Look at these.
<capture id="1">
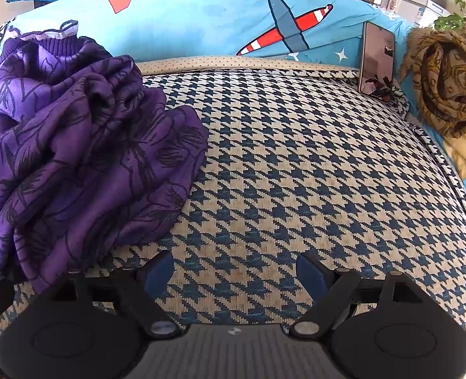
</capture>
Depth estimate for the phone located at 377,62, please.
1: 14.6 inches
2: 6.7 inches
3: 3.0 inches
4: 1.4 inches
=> 1
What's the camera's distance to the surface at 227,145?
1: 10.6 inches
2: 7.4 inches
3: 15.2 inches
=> 1
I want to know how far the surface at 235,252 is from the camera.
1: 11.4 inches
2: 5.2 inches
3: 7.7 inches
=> 3
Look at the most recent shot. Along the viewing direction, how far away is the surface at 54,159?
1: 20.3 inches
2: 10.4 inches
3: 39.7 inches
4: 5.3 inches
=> 4
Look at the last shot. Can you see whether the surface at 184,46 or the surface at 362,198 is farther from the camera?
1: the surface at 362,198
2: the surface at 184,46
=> 2
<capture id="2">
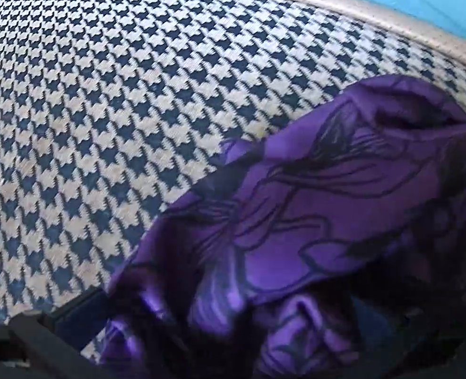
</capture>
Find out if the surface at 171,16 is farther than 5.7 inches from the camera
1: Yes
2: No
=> 1
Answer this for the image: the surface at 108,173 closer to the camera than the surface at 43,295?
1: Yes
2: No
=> 2
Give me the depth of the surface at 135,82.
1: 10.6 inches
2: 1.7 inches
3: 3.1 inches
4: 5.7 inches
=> 1
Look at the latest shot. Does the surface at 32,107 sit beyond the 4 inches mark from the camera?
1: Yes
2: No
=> 1
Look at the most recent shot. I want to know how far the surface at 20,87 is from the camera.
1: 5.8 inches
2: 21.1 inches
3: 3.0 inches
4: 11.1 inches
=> 4
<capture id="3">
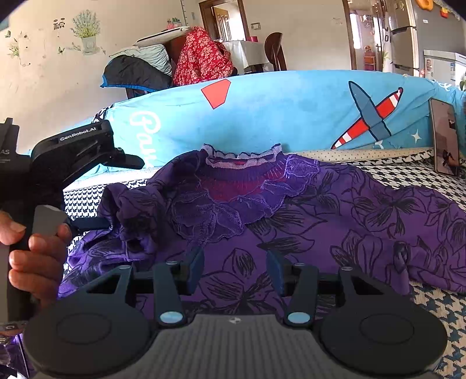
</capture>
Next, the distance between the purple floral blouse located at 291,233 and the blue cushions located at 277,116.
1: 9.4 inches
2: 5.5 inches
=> 1
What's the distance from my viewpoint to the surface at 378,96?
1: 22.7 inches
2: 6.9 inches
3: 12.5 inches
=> 3
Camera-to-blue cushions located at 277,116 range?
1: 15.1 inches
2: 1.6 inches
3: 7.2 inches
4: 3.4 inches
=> 1
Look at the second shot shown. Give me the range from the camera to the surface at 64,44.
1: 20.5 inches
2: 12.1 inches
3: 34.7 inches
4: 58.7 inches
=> 2
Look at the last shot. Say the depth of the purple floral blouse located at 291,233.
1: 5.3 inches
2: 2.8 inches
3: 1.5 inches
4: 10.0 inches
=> 4
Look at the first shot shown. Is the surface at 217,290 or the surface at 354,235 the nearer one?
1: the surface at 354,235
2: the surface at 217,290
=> 2
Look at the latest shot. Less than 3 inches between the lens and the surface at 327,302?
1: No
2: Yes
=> 1
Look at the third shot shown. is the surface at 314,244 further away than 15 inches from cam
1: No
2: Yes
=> 1
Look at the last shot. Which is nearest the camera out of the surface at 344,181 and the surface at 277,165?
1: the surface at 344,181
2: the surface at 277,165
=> 1
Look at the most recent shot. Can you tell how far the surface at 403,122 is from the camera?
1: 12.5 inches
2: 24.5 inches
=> 1
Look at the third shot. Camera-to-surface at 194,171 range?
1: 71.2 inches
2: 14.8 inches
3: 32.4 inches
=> 2
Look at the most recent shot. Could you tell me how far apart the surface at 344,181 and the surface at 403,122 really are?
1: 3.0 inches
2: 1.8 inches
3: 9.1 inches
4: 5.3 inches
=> 3
